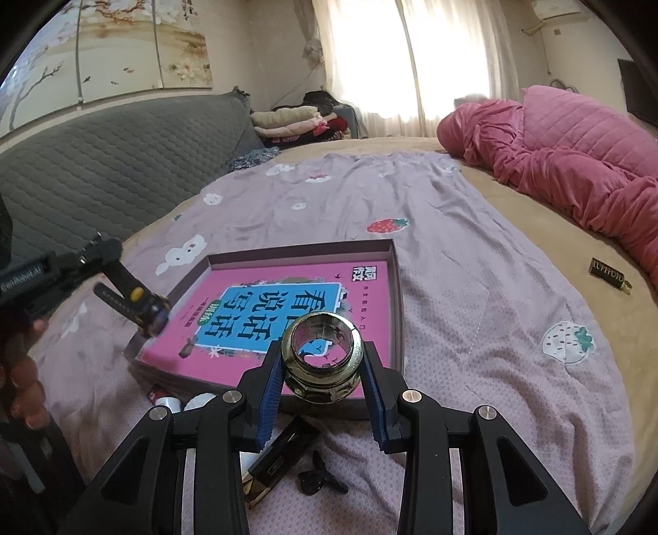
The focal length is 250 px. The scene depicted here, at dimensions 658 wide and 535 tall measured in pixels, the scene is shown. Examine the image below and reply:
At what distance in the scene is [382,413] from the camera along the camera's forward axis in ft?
0.24

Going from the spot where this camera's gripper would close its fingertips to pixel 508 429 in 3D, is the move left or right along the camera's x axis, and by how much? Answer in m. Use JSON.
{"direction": "right", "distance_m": 0.058}

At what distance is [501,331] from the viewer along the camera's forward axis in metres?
0.21

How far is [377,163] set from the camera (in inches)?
30.73

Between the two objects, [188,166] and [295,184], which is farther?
[188,166]

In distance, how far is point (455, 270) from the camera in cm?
30.0

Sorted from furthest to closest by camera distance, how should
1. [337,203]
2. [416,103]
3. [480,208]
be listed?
[416,103]
[337,203]
[480,208]

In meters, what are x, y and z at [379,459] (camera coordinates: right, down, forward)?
(0.040, 0.128, 0.148)

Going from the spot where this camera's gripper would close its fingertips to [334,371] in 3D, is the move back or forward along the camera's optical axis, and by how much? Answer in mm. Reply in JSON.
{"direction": "back", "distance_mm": 29}

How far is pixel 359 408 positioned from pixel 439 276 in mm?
202

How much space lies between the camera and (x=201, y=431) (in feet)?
0.20

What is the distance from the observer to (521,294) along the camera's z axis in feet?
0.76

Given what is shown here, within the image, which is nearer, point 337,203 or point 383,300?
point 383,300

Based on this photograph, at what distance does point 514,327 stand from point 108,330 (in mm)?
578

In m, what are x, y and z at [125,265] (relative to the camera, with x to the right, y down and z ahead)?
(-0.494, -0.042, 0.488)

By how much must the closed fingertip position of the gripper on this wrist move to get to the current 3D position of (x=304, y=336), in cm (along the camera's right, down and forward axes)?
(-1.1, -1.0, -0.5)

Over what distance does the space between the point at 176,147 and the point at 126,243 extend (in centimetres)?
58.0

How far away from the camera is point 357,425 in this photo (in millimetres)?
173

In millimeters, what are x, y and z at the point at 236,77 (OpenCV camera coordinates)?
(-814, -1892, 1668)

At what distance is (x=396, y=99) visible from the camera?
208.8cm

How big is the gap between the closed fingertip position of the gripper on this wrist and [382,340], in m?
0.11

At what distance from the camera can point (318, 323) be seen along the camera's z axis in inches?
4.87

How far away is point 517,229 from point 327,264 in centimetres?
36.8

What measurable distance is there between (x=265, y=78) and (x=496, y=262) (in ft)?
9.96

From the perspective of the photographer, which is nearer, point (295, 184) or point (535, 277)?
point (535, 277)

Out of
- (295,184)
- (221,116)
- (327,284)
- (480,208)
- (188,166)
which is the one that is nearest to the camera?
(327,284)

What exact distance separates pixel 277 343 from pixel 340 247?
0.824ft
